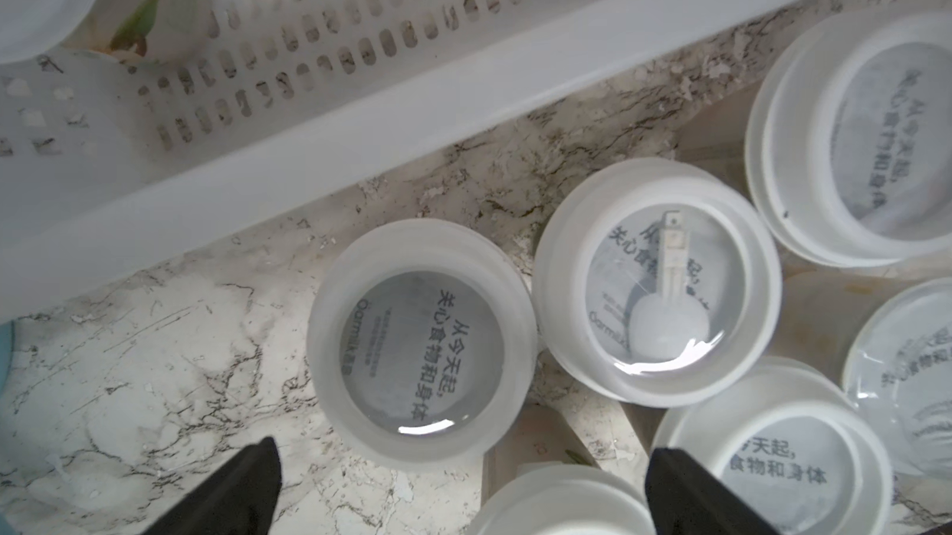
Q: Estimate the left/right move needed to align the gripper with the white-lidded cup near (421, 339).
A: left by 0.011 metres
Q: Quick check: fingertips to the white-lidded cup near (421, 339), along the approach axis, how far?
A: 0.027 metres
Q: up or down in the cam view to aim at the white-lidded cup near (421, 339)
a) up
b) down
A: a
